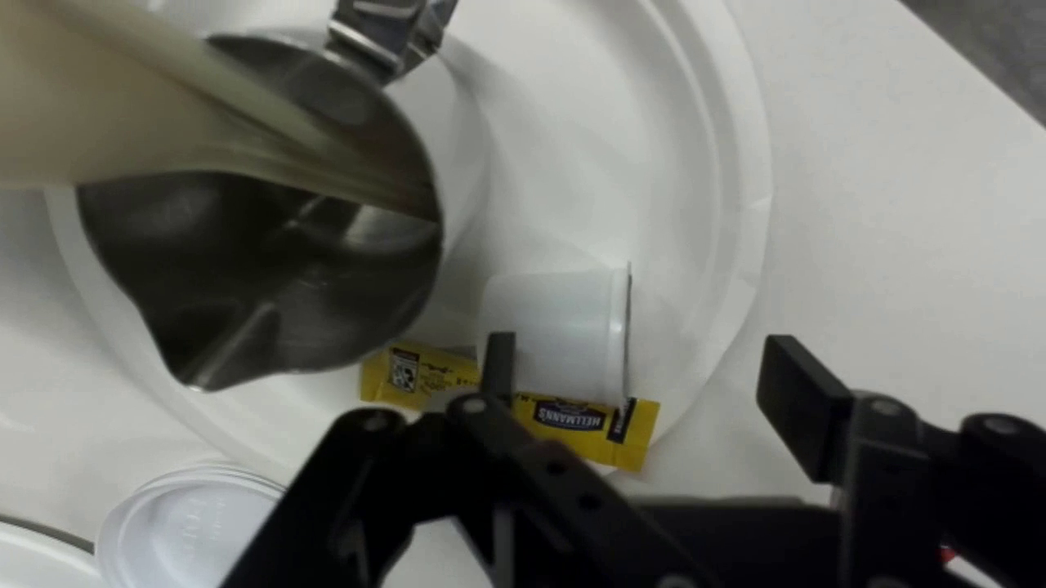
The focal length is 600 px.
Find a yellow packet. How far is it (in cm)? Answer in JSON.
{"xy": [412, 370], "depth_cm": 21.1}
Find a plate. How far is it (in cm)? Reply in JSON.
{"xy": [611, 82], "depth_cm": 18.8}
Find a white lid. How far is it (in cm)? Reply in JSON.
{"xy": [180, 529], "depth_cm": 24.2}
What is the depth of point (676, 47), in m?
0.175
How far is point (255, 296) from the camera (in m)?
0.144
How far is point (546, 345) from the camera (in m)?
0.188
